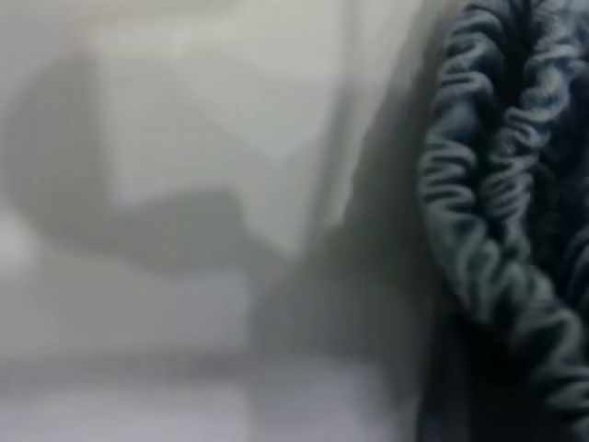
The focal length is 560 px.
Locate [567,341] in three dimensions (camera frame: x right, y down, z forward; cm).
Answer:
(4.6, 1.9, 9.8)

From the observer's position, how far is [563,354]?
9.7cm

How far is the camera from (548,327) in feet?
0.332

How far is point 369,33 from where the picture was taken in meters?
0.115

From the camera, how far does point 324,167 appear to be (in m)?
0.116

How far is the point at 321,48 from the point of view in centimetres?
11.1

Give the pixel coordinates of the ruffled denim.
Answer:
[498, 211]

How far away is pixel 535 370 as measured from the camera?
10.1 centimetres

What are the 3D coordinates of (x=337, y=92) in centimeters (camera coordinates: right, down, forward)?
(0.7, -2.7, 11.4)

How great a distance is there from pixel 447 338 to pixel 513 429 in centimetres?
3.0

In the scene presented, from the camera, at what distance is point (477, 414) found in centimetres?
8.8

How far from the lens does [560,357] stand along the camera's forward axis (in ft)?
0.320

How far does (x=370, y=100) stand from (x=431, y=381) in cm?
6.1
